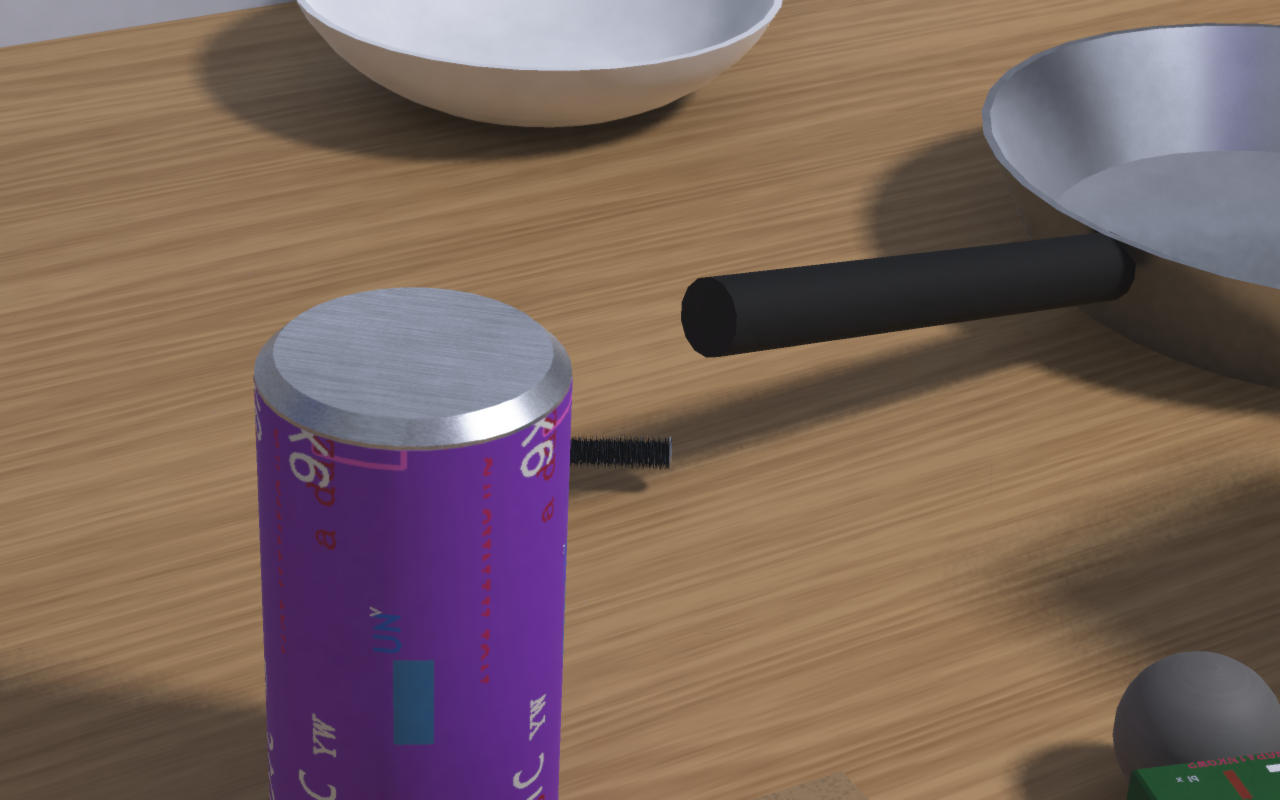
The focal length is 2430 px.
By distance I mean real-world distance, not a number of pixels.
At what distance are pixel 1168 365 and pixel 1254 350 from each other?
1.24 inches

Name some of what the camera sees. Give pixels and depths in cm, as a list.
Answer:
- can (413,548): 49.0 cm

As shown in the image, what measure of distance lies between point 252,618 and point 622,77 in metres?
0.308

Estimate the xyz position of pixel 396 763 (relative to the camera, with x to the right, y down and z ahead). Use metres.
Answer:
(-0.052, 0.077, 0.516)

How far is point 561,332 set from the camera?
779 mm

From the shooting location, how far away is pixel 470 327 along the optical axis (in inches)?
20.28

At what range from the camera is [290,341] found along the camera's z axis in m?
0.506

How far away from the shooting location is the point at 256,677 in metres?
0.609

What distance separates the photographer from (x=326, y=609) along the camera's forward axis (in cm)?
50.2

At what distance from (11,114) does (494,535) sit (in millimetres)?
486

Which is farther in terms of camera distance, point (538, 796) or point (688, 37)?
point (688, 37)

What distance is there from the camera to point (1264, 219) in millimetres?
870

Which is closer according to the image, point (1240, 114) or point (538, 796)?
point (538, 796)

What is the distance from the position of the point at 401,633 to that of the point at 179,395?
9.99 inches

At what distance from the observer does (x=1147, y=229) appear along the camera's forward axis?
85.8cm

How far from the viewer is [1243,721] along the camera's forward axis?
55.3cm

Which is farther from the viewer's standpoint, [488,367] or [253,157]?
[253,157]

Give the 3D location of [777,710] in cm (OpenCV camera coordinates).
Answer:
(3.4, 7.7, 60.6)
